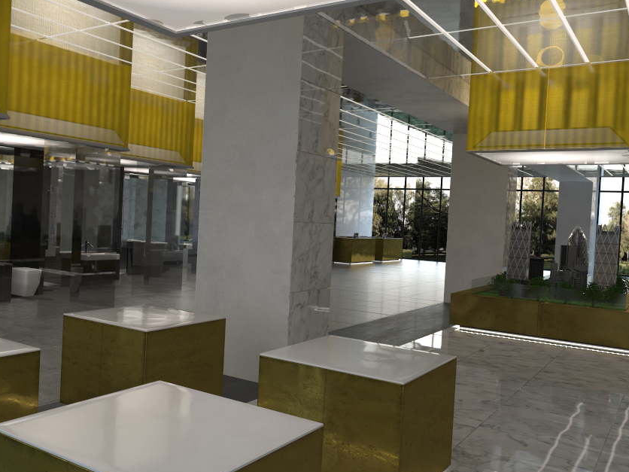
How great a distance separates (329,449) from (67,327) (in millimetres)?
3293

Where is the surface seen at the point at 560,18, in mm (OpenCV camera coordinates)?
(3930, -3615, 12135)

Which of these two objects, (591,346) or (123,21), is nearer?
(123,21)

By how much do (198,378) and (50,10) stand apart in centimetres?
722

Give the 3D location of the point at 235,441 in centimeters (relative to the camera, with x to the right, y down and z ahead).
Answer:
(-43, 113, 356)

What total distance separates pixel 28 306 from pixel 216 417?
1202 centimetres

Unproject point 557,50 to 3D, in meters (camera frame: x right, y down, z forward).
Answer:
(4.51, -3.58, 14.11)

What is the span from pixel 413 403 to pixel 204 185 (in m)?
5.34

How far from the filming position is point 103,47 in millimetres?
13047

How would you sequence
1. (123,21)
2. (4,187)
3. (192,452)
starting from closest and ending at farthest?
(192,452) → (123,21) → (4,187)

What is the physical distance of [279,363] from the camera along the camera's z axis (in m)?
5.88

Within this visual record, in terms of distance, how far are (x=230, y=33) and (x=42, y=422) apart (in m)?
7.53

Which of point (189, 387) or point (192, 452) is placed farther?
point (189, 387)

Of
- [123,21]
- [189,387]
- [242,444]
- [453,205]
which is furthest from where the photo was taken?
[453,205]

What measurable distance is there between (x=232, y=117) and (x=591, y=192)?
36238 millimetres

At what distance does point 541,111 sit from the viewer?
15.6 meters

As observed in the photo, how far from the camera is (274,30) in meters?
9.40

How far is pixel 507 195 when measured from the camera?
2181 centimetres

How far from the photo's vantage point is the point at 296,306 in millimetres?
9489

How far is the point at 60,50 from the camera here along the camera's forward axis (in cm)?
1278

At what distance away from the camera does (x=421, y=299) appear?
890 inches

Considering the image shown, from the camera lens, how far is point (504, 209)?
2177cm

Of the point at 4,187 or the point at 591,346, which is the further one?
the point at 591,346
